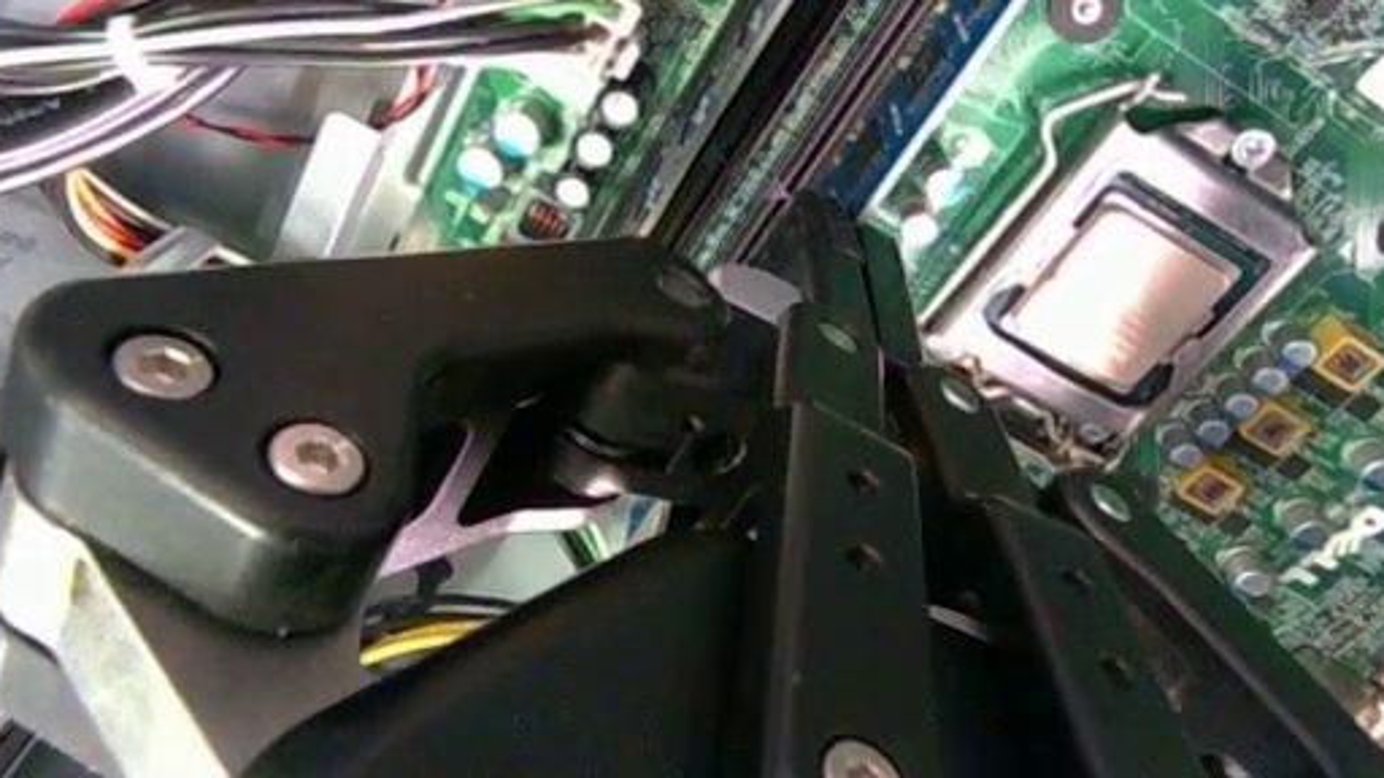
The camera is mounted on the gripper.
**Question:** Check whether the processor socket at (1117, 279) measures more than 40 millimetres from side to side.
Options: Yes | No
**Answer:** Yes

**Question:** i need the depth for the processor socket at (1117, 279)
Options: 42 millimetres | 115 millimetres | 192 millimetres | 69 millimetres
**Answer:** 192 millimetres

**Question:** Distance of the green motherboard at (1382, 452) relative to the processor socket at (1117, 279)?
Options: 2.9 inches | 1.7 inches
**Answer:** 2.9 inches

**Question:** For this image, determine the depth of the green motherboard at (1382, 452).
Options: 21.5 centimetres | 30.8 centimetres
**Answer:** 21.5 centimetres

